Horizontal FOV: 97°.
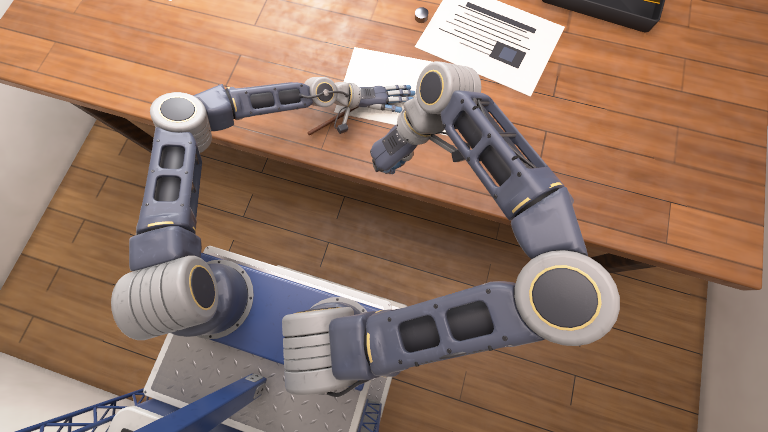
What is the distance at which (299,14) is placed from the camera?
1.033m

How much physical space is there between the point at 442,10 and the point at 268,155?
2.210 ft

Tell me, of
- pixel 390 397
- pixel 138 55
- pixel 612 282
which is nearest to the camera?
pixel 612 282

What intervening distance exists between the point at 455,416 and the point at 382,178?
43.91 inches

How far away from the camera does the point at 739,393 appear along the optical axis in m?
1.263

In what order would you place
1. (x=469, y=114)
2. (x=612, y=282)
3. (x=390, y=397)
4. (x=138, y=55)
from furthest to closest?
1. (x=390, y=397)
2. (x=138, y=55)
3. (x=469, y=114)
4. (x=612, y=282)

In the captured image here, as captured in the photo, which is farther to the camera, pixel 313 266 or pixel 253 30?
pixel 313 266

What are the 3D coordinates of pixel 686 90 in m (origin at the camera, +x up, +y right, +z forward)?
(0.345, 0.831, 0.932)

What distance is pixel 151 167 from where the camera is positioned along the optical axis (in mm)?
615

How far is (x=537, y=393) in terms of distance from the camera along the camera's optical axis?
1.430 m

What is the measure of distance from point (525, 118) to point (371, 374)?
78.0 centimetres

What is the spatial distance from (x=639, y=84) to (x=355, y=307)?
0.976 metres

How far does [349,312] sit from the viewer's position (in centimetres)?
53.3

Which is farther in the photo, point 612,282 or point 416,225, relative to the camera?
point 416,225

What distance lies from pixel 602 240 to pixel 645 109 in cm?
39.9

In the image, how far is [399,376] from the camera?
4.795ft

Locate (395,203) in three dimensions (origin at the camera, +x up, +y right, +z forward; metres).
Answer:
(0.061, 0.056, 1.656)

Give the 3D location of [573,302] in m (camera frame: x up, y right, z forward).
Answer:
(-0.088, 0.193, 0.345)

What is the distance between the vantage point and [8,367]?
142.5 cm

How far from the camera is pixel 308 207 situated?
5.458 feet

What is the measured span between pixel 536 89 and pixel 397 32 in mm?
435

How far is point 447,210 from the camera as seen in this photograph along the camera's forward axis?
1640 mm
